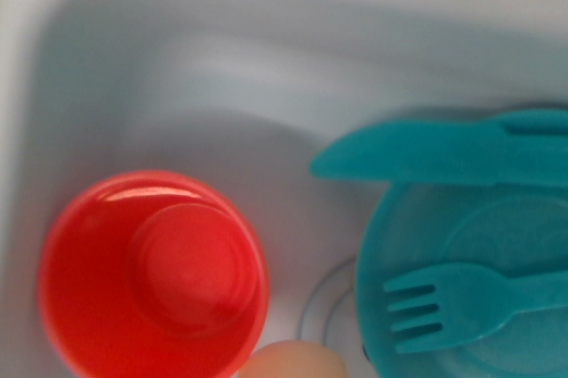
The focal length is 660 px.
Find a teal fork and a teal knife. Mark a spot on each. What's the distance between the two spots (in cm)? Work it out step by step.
Teal fork: at (481, 303), depth: about 19.1 cm
Teal knife: at (469, 150), depth: about 18.4 cm
Offset in the image plane: about 4.3 cm
Depth offset = 19.1 - 18.4 = 0.7 cm
Distance = sqrt(offset in the image plane^2 + depth offset^2) = sqrt(4.3^2 + 0.7^2) = 4.4 cm
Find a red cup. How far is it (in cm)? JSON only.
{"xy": [153, 287], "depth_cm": 20.6}
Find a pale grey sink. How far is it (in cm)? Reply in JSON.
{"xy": [153, 58], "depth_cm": 19.0}
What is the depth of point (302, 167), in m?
0.204
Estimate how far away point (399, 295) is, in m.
0.193
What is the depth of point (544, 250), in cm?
19.1
